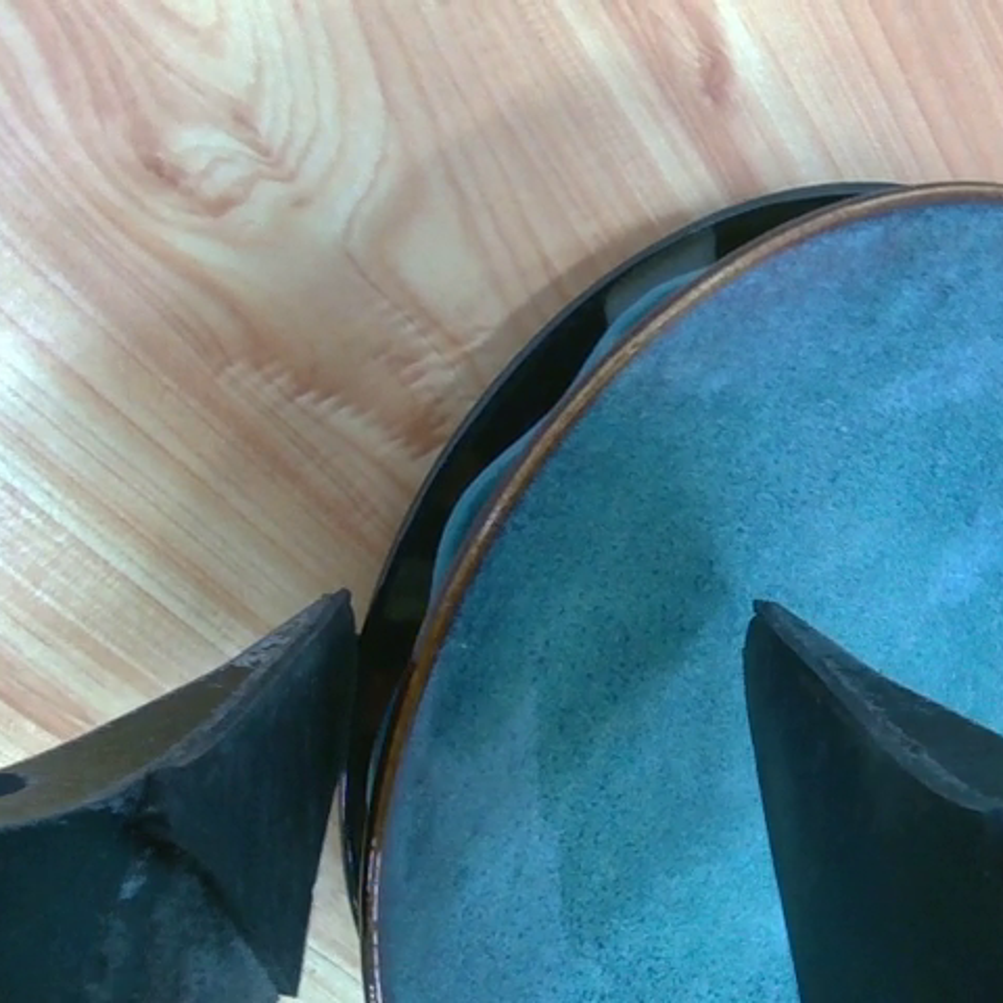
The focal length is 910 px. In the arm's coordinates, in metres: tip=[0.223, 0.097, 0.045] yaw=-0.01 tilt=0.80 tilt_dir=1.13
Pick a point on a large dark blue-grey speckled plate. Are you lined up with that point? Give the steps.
Large dark blue-grey speckled plate: at (905, 433)
Where the gripper would land, going straight down: (553, 615)
Offset right in the picture ≈ 0.065 m
Offset up in the picture ≈ 0.029 m
Picture right, in the arm's axes = (cos(yaw), sin(yaw)) = (cos(-0.01), sin(-0.01)) = (1.000, -0.010)
Picture up, in the arm's axes = (-sin(yaw), cos(yaw)) = (0.010, 1.000)
Move = offset right × picture right + offset up × picture up = 0.065 × (1.000, -0.010) + 0.029 × (0.010, 1.000) = (0.065, 0.028) m
Target = tip + move = (0.223, 0.097) + (0.065, 0.028) = (0.288, 0.125) m
Length of the move = √(0.065² + 0.028²) = 0.071 m
Lined up (within 0.02 m)? 0.071 ≥ 0.02, so no
